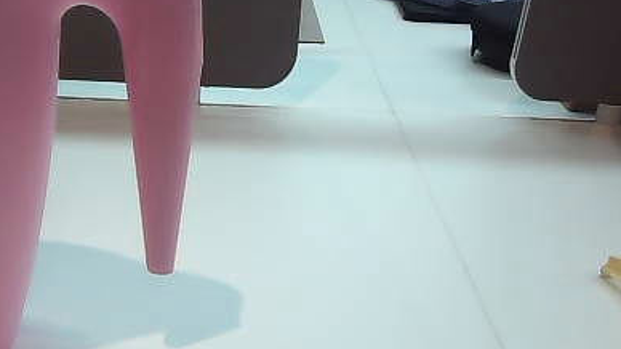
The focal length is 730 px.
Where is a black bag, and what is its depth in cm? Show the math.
Location: (493, 21)
Edge pixels: (484, 63), (499, 2)
Apparent size = sqrt((499 - 484)^2 + (63 - 2)^2) = 63 px
Actual size: about 7.7 cm
Distance from the camera = focal length * actual size / apparent size = 730 * 7.7 / 63 = 89.2 cm
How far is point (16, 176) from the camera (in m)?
0.299
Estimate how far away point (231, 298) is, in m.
0.422
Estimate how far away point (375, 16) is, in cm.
108.7
